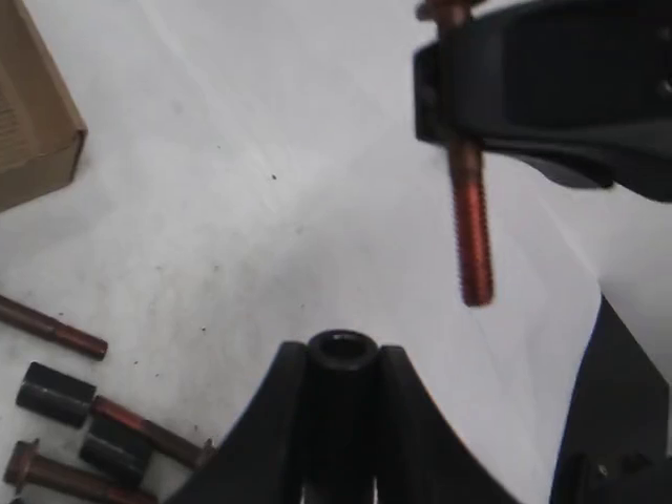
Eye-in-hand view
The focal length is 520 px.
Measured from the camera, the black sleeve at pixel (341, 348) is 10.7 centimeters away.
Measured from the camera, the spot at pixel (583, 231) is 51.4 centimeters away.
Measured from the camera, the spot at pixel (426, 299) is 37.4 centimeters away.
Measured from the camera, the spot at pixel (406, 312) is 35.7 centimeters away.
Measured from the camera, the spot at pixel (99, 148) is 29.3 centimeters away.
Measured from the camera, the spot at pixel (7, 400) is 22.5 centimeters away.
